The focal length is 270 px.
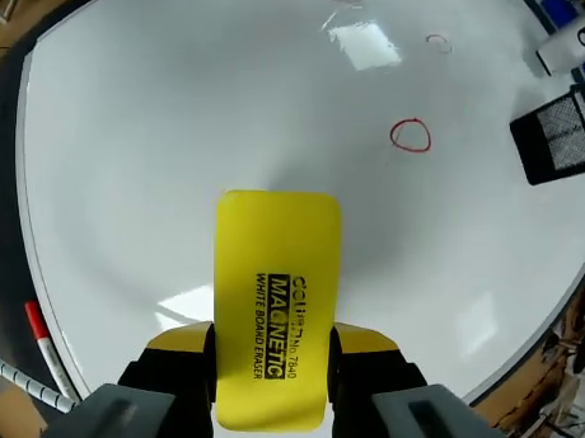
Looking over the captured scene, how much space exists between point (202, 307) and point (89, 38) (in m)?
0.300

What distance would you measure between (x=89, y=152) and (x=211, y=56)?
13.1cm

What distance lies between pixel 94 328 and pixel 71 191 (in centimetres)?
11.6

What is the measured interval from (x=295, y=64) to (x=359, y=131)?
7.4cm

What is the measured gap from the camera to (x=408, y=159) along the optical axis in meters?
0.189

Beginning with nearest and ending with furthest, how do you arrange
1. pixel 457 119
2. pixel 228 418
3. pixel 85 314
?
pixel 228 418 → pixel 85 314 → pixel 457 119

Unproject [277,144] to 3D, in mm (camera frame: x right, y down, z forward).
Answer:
(-10, -52, 182)

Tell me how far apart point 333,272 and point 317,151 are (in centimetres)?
11.1

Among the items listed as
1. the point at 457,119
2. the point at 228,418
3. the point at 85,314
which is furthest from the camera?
the point at 457,119

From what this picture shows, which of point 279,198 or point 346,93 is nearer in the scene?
point 279,198

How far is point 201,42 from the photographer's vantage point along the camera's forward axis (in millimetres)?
184

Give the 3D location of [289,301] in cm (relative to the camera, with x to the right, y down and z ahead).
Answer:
(-0.1, 2.9, 9.2)

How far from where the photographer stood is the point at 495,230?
0.632 ft

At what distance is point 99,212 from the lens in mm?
168

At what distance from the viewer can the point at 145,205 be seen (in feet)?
0.564

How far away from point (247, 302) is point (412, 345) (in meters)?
0.159

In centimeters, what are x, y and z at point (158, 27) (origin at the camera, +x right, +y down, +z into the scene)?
(-12.5, -18.4, 18.3)

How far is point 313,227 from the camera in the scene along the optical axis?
9.5cm

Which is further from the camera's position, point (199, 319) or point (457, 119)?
point (457, 119)

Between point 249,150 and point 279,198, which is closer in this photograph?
point 279,198

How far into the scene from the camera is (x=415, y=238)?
18.5 centimetres

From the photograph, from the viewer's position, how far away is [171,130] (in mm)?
177

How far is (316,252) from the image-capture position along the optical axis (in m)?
0.095
